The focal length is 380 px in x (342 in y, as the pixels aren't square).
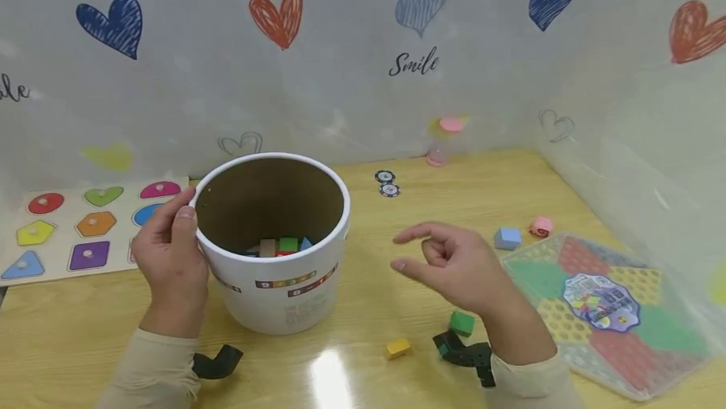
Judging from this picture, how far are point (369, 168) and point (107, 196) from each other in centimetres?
50.4

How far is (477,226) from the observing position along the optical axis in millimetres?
679

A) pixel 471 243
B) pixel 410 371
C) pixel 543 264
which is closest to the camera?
pixel 471 243

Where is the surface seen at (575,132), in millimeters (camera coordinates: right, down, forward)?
(379, -141, 754)

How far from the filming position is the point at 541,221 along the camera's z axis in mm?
684

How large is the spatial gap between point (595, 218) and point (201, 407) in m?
0.738

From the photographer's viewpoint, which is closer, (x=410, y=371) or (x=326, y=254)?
(x=326, y=254)

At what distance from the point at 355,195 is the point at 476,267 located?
367mm

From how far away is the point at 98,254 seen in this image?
55.3 centimetres

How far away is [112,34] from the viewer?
46.7 cm

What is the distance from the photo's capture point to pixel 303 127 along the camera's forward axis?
0.666 m

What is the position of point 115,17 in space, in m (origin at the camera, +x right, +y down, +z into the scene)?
(-0.305, -0.257, 0.450)

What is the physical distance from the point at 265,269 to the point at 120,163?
0.462m

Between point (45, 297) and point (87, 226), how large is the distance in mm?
148

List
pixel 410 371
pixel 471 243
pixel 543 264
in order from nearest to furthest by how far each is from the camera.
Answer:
pixel 471 243 → pixel 410 371 → pixel 543 264

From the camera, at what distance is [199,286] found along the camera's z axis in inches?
14.62

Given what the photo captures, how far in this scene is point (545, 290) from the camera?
59.1cm

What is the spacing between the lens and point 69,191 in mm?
637

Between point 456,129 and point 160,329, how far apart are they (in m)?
0.633

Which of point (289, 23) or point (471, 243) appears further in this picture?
point (289, 23)

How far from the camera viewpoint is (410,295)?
0.566 m

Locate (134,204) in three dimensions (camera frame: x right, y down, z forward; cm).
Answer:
(-41.8, -0.2, 64.5)
